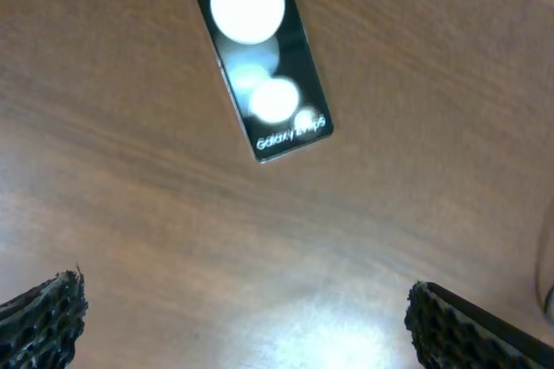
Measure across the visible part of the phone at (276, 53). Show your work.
Real size ~ 7.3 cm
Opposite edges: (222, 72), (307, 43)
Apparent size = sqrt((307 - 222)**2 + (72 - 43)**2) = 90 px
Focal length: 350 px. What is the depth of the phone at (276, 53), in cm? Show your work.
Depth = focal length * real size / apparent size = 350 * 7.3 / 90 = 28.4 cm
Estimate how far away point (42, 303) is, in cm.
7.8
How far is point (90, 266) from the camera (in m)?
0.30
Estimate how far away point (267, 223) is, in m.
0.31
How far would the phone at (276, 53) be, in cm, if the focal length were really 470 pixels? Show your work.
Depth = focal length * real size / apparent size = 470 * 7.3 / 90 = 38.1 cm
